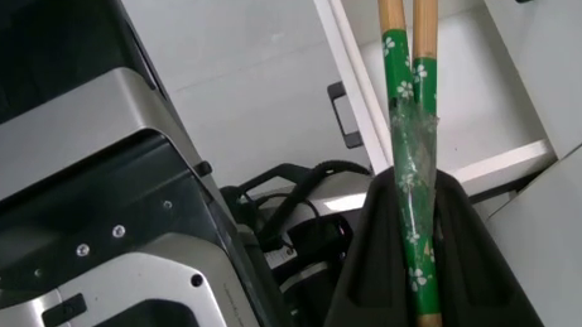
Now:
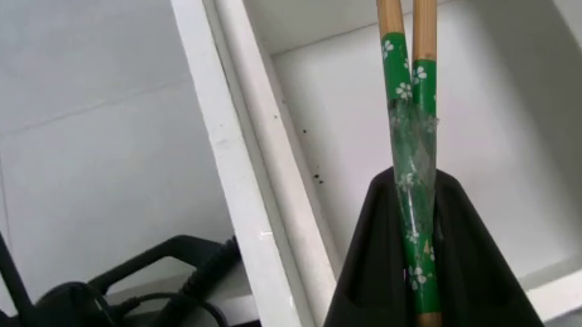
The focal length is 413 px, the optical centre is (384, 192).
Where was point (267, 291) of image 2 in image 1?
[373, 153]
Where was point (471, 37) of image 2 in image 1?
[473, 40]
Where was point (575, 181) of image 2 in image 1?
[526, 124]
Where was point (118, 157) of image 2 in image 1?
[227, 115]
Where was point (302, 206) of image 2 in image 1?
[383, 126]
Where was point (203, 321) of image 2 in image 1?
[304, 212]
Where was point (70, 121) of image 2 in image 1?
[192, 89]
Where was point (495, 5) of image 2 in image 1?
[488, 21]
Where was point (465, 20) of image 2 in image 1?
[469, 30]
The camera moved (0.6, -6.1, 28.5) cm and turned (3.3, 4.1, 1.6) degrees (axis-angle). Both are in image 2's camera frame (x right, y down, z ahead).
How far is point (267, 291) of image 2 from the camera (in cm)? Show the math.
In image 1: (373, 153)
Lens distortion: small
With the camera's turn undone = (373, 153) rotated by (-3.3, -4.1, -1.6) degrees = (343, 178)
Shift in y = 178 - 291 = -113 px
Pixels from centre = 178 - 192 = -14 px
Depth = (focal length * move down - pixels from centre * move ahead) / shift = (413 * (-6.1) - (-14) * 28.5) / (-113) = (-2519.3 - (-399)) / (-113) = -2120.3 / (-113) = 18.8 cm
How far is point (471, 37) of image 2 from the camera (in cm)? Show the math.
In image 1: (473, 40)
Lens distortion: small
With the camera's turn undone = (473, 40) rotated by (-3.3, -4.1, -1.6) degrees = (437, 66)
Shift in x = 437 - 471 = -34 px
Pixels from centre = 437 - 384 = 53 px
Depth = (focal length * move right - pixels from centre * move ahead) / shift = (413 * 0.6 - 53 * 28.5) / (-34) = (247.8 - 1510.5) / (-34) = -1262.7 / (-34) = 37.1 cm
